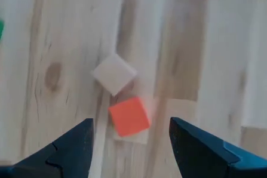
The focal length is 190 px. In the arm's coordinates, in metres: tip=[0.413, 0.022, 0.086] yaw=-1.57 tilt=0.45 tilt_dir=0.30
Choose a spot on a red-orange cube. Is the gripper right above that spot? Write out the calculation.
Red-orange cube: at (129, 116)
Where the gripper would land: (137, 118)
Gap right in the picture: about -0.007 m
Gap up in the picture: about 0.002 m
Picture right, in the arm's axes = (cos(yaw), sin(yaw)) = (cos(-1.57), sin(-1.57)) = (0.001, -1.000)
Picture up, in the arm's axes = (-sin(yaw), cos(yaw)) = (1.000, 0.001)
Move = gap right * picture right + gap up * picture up = -0.007 * (0.001, -1.000) + 0.002 * (1.000, 0.001) = (0.002, 0.007) m
Goal = tip + move = (0.413, 0.022) + (0.002, 0.007) = (0.415, 0.029) m
Distance to move = sqrt(0.002^2 + 0.007^2) = 0.007 m
Lined up (within 0.02 m)? 0.007 < 0.02, so yes
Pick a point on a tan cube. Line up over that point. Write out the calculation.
Tan cube: at (113, 73)
Where the gripper would land: (137, 118)
Gap right in the picture: about -0.021 m
Gap up in the picture: about 0.040 m
Picture right, in the arm's axes = (cos(yaw), sin(yaw)) = (cos(-1.57), sin(-1.57)) = (0.001, -1.000)
Picture up, in the arm's axes = (-sin(yaw), cos(yaw)) = (1.000, 0.001)
Move = gap right * picture right + gap up * picture up = -0.021 * (0.001, -1.000) + 0.040 * (1.000, 0.001) = (0.040, 0.021) m
Goal = tip + move = (0.413, 0.022) + (0.040, 0.021) = (0.453, 0.043) m
Distance to move = sqrt(0.040^2 + 0.021^2) = 0.045 m
Already lined up (within 0.02 m)? 0.045 >= 0.02, so no
